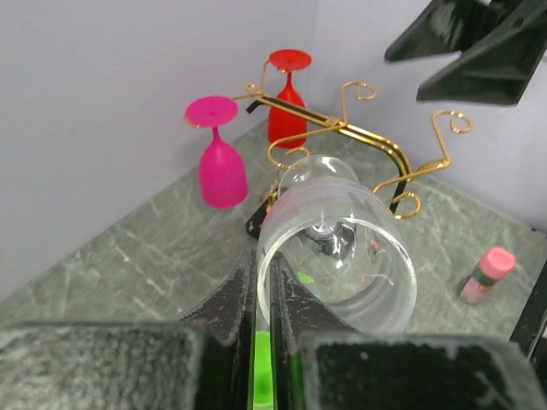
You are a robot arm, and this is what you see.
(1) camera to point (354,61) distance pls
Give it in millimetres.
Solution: ~860 millimetres.
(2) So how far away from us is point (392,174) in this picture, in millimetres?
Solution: ~851 millimetres.
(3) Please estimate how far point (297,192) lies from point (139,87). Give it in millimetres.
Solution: ~553 millimetres.
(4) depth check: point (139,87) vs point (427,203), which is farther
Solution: Point (427,203).
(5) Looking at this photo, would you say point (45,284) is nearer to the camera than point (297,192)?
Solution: No.
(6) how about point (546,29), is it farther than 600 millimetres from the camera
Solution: No.
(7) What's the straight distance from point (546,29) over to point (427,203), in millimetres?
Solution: ~561 millimetres.
